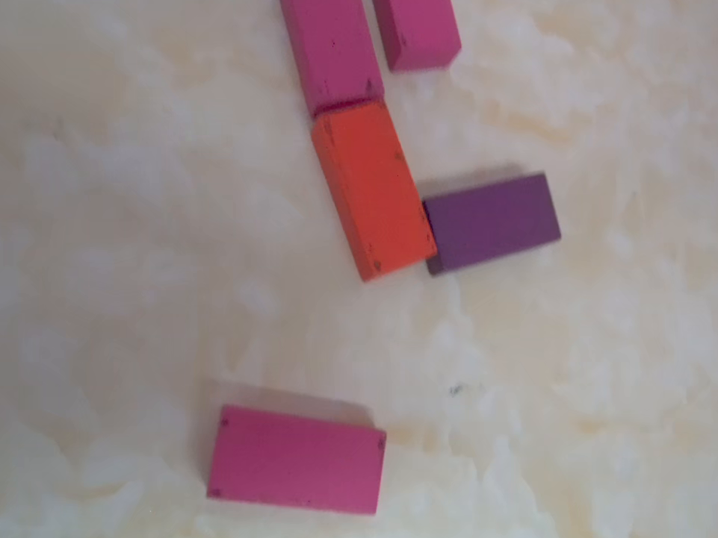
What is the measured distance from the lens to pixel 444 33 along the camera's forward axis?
0.722 ft

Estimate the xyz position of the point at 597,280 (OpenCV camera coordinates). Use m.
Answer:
(0.115, 0.006, 0.236)

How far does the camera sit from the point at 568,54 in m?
0.25

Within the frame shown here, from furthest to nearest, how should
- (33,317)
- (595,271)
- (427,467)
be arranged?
(595,271) > (427,467) > (33,317)

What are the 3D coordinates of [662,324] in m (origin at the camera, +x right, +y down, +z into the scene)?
(0.152, 0.027, 0.241)

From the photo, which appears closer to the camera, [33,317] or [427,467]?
[33,317]

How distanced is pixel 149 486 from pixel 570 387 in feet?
0.58

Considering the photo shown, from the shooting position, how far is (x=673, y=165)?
260 mm

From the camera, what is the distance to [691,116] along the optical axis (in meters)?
0.27

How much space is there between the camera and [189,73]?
0.20 meters

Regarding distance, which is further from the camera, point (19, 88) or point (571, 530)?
point (571, 530)

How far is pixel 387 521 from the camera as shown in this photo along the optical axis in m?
0.19

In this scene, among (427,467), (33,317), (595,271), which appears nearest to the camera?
(33,317)

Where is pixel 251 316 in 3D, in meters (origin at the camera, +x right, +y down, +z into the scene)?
(-0.040, 0.018, 0.192)

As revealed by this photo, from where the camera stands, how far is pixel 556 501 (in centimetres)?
21.0

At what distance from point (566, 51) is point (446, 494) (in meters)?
0.20

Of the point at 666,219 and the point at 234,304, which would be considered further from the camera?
the point at 666,219

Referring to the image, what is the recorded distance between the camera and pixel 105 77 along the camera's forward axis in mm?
194

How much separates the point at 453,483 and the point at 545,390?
0.192 feet

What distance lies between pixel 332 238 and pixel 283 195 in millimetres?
25

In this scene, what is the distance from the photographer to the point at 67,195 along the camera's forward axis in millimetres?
183

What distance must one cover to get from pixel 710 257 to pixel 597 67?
0.11 metres

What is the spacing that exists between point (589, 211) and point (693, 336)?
0.08 metres
